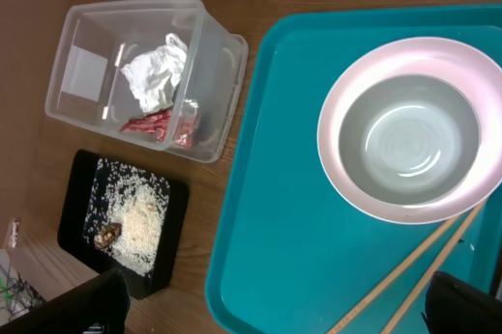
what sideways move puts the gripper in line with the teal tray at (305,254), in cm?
right 3.3 cm

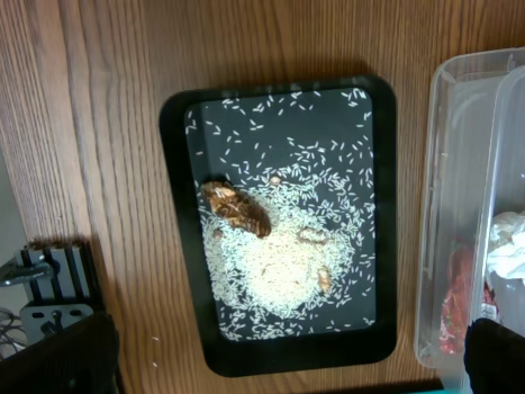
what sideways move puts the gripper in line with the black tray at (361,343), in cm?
right 7.3 cm

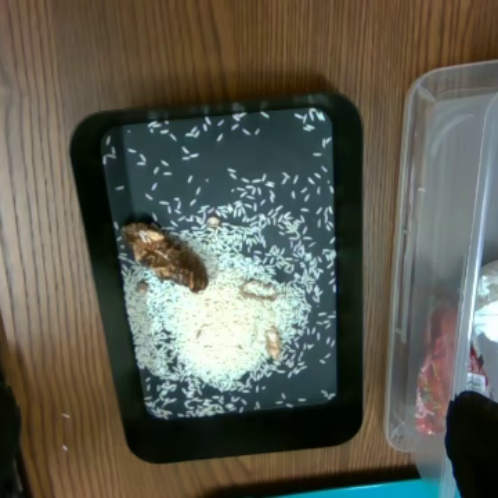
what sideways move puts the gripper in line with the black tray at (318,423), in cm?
right 7.3 cm

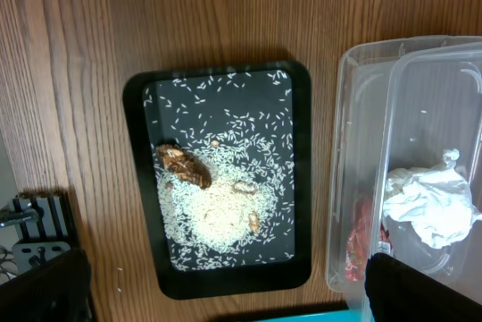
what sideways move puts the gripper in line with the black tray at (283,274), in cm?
right 7.3 cm

